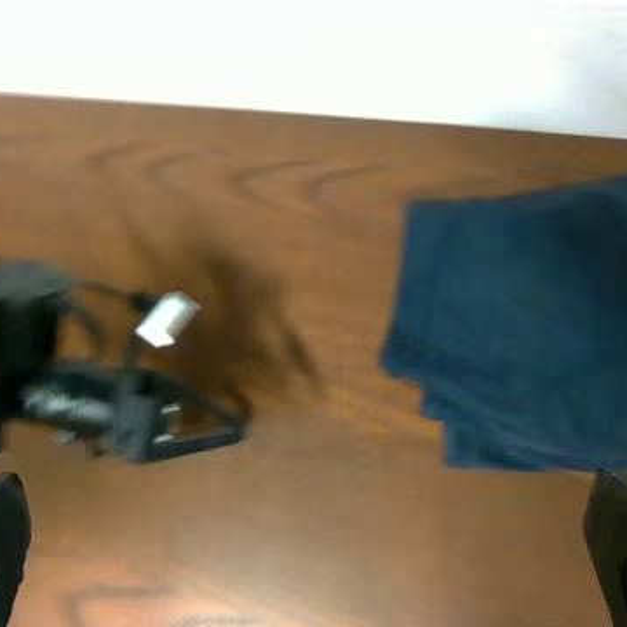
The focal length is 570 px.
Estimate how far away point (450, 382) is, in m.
0.489
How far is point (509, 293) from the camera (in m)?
0.505
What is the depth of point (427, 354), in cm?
50.7
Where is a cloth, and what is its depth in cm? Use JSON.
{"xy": [549, 342], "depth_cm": 47.6}
